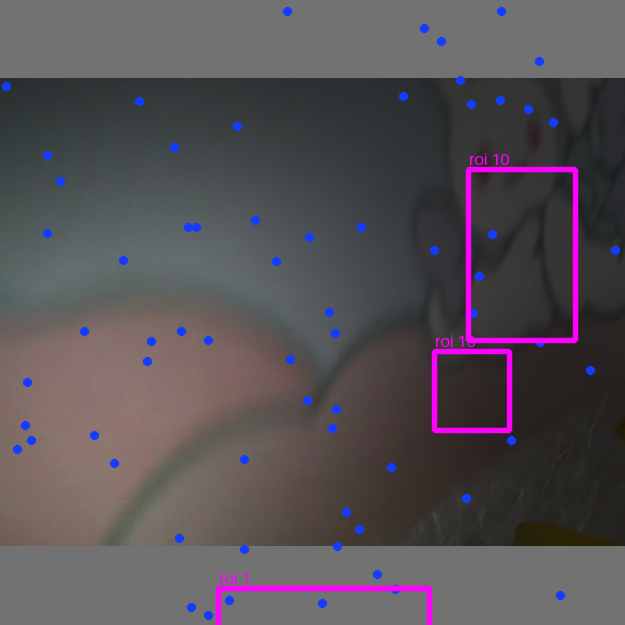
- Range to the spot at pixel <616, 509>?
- About 0.344m.
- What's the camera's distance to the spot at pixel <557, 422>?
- About 0.243m.
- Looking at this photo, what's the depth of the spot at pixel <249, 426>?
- About 0.119m.
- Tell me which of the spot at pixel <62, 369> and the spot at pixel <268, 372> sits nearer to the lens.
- The spot at pixel <62, 369>.
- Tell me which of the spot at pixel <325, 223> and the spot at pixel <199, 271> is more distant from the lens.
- The spot at pixel <325, 223>.
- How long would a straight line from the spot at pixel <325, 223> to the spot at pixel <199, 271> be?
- About 0.034m.
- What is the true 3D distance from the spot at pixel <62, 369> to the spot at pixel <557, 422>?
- About 0.223m.
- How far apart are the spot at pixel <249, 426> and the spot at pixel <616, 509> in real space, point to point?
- About 0.335m.
